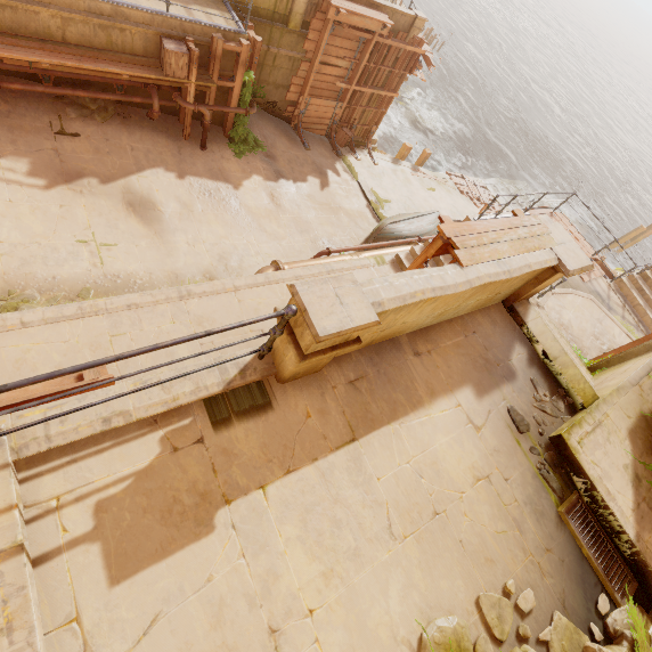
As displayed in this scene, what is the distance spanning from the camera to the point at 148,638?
2502 mm

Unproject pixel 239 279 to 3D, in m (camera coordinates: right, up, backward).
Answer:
(-1.96, 1.06, -8.34)

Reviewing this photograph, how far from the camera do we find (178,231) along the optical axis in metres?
9.80

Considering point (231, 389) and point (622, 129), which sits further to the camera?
point (622, 129)

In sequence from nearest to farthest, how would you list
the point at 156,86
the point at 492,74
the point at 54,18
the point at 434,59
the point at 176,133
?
1. the point at 54,18
2. the point at 156,86
3. the point at 176,133
4. the point at 434,59
5. the point at 492,74

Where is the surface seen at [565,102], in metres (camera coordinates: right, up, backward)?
(37.32, 34.82, -55.27)

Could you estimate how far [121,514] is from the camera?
2.76 metres

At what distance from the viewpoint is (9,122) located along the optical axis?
335 inches

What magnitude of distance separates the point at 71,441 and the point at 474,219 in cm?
1141

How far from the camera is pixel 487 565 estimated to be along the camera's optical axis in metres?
3.68

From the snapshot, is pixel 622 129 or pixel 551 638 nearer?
pixel 551 638

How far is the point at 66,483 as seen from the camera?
272 cm

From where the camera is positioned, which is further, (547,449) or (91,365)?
(547,449)

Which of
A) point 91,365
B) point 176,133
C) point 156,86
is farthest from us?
point 176,133

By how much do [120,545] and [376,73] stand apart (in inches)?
693

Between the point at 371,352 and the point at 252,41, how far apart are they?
10695 millimetres

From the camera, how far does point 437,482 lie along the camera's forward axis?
3.91 m

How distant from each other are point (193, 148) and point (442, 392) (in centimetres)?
1075

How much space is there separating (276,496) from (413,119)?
105ft

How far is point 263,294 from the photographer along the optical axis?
8446 millimetres

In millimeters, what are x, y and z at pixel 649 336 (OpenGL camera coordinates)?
(7283, -244, -8112)

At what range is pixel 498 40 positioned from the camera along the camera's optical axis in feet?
190

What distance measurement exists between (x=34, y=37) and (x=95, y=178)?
10.0 ft
